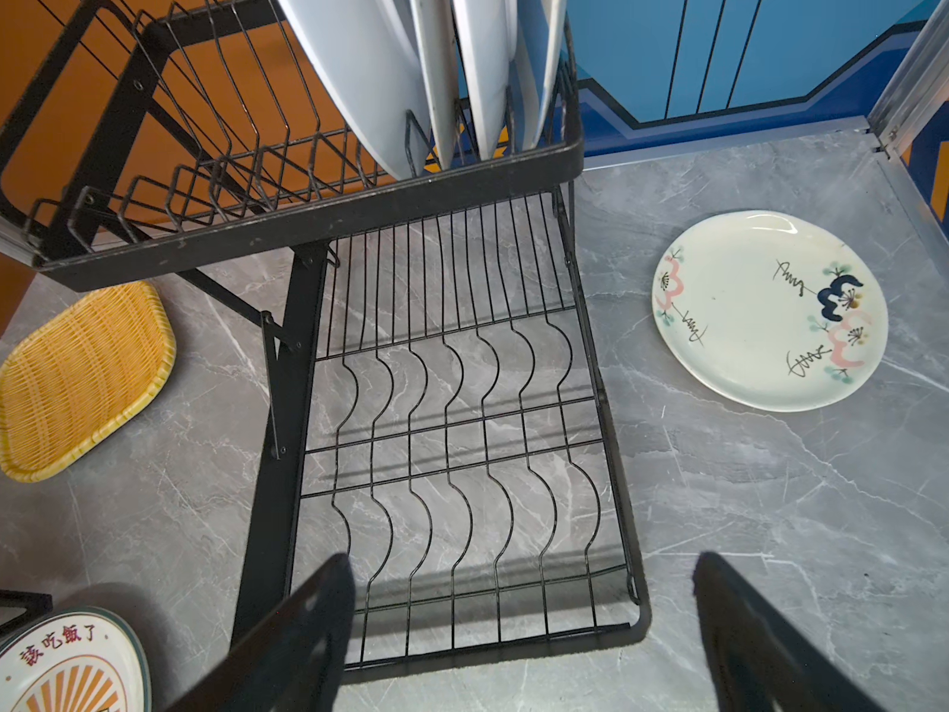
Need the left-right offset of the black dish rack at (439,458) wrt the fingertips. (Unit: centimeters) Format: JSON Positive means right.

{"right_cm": -7.5}

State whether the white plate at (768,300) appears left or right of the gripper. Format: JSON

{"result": "right"}

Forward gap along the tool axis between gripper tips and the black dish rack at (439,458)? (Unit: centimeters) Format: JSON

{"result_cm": 23.1}

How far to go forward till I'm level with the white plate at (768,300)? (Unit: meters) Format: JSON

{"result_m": 0.298}

